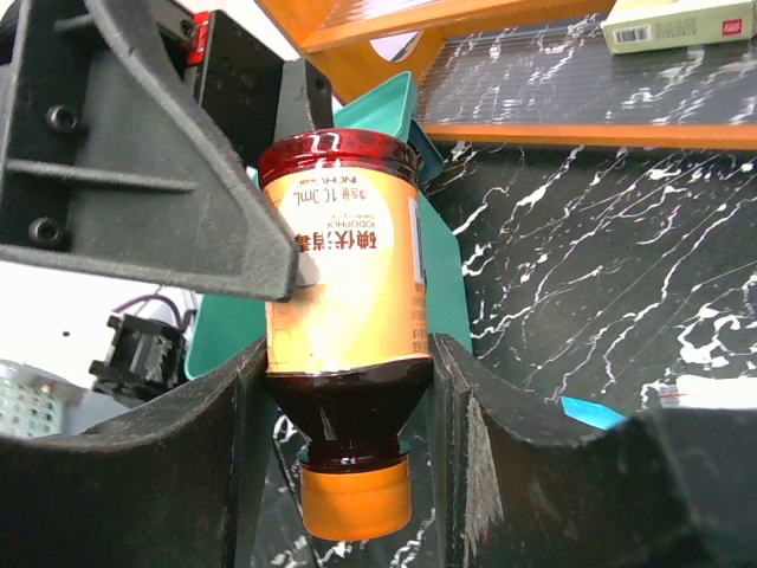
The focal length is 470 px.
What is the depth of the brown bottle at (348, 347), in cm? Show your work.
Physical span ≈ 9.5 cm
Edges: (341, 129), (355, 539)
Span in pixels = √((355 − 341)² + (539 − 129)²) = 410 px
Depth = focal length × physical span / span in pixels = 470 × 9.5 / 410 = 10.9 cm
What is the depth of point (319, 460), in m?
0.110
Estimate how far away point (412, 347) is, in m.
0.113
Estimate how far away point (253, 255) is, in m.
0.102
